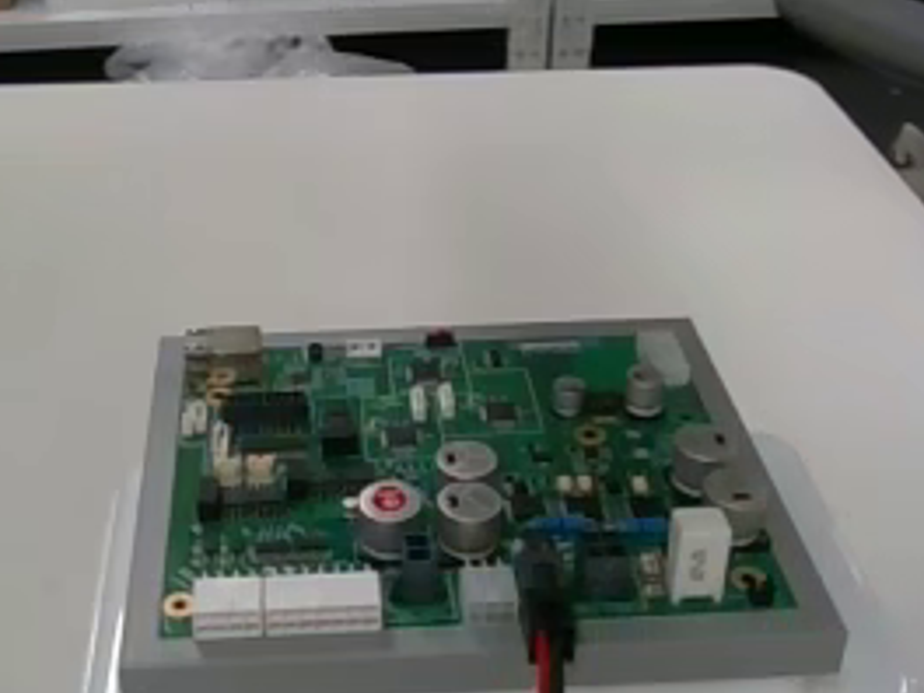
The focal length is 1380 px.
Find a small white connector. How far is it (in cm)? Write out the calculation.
Location: (698, 547)
Edges: (698, 509), (698, 600)
Size in the image = 600 - 509 = 91 px
Actual size ≈ 2.5 cm
Depth = focal length · actual size / size in the image = 1380 · 2.5 / 91 = 37.9 cm
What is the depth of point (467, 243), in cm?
87.4
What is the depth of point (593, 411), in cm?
45.9
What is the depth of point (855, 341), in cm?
77.6
